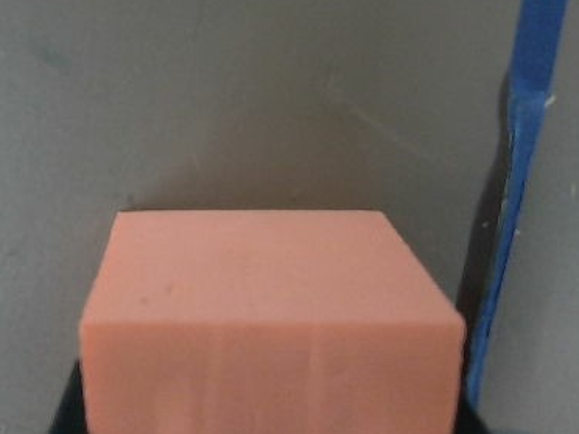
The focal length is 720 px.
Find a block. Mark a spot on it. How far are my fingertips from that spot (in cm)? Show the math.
Where the fingertips would meet: at (253, 391), depth ~ 16.0 cm
Block: at (274, 353), depth ~ 11.3 cm
Ahead = object depth - fingertip depth = 11.3 - 16.0 = -4.7 cm
Right of the fingertips ~ 0.0 cm
Down from the fingertips ~ -2.3 cm
Total distance = sqrt(ahead**2 + right**2 + down**2) = sqrt((-4.7)**2 + 0.0**2 + (-2.3)**2) = 5.2 cm
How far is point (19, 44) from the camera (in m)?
0.164
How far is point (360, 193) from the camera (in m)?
0.169
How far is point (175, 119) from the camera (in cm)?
16.6
